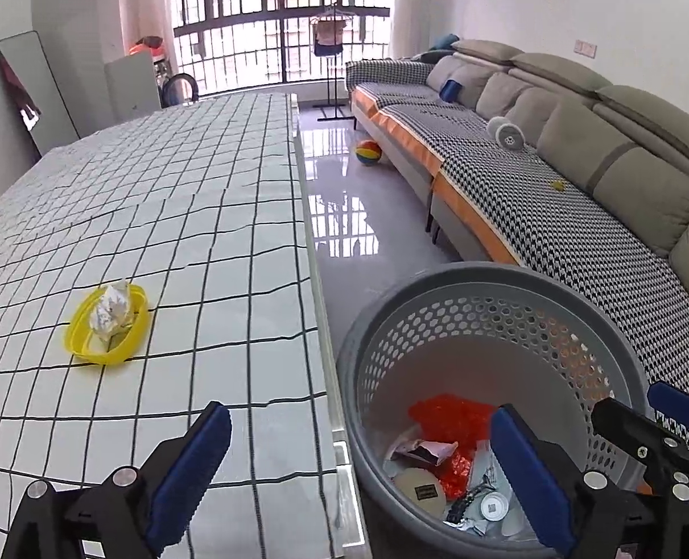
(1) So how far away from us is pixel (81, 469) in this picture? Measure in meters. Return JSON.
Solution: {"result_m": 0.144}
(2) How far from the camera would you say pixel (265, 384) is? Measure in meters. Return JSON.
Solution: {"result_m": 0.195}
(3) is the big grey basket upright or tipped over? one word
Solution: Upright
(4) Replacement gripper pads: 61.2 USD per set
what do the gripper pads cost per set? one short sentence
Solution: They cost 61.2 USD per set.
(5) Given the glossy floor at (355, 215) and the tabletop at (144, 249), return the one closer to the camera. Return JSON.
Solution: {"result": "tabletop"}
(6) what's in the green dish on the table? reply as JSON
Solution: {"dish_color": "yellow, not green", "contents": "crumpled white paper or wrapper"}
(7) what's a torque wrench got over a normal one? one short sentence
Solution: It lets you tighten a fastener to a specific torque.
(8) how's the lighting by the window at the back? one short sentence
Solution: Very bright, with the view outside washed out to white.
